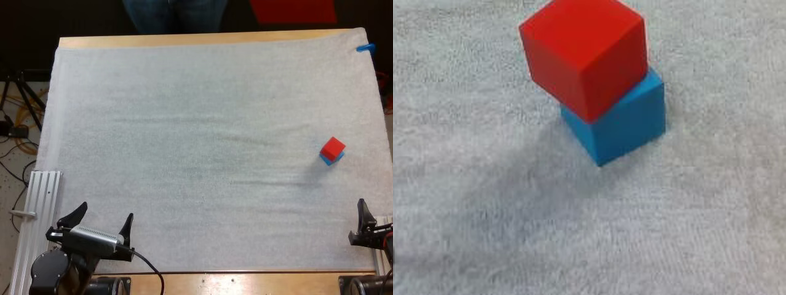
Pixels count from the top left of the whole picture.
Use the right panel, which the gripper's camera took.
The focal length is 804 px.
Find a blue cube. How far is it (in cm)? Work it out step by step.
Location: (616, 122)
Opposite edges: (576, 137), (664, 103)
Size in pixels = √((664 − 576)² + (137 − 103)²) = 94 px
Actual size ≈ 4.4 cm
Depth = focal length × actual size / size in pixels = 804 × 4.4 / 94 = 37.6 cm
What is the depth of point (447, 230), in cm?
35.7
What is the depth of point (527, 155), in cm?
38.2
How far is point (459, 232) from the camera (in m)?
0.356
